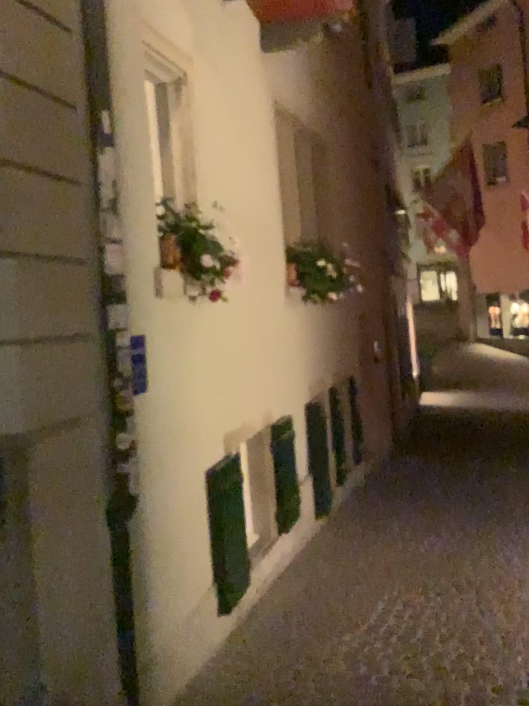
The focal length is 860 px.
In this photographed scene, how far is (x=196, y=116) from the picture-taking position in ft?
15.9

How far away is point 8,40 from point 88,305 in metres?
1.07

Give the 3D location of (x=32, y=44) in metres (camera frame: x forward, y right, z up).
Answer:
(3.11, -0.86, 1.14)

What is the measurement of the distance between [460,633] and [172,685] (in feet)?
5.35

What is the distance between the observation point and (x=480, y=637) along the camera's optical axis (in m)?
4.83

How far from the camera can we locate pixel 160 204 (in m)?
4.44

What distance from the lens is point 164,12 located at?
4.57 meters

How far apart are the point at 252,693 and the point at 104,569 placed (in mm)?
1339

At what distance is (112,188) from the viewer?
3995 mm

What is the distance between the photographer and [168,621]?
15.1 feet

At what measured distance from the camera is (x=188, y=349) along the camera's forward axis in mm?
4844

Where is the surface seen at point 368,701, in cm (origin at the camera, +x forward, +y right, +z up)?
(410, 48, -160)

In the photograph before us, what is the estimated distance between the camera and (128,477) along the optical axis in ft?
12.5

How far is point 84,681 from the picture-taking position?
3172 millimetres

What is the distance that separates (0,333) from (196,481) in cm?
218

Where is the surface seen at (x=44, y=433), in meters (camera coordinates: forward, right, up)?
(3.29, -0.84, -0.30)
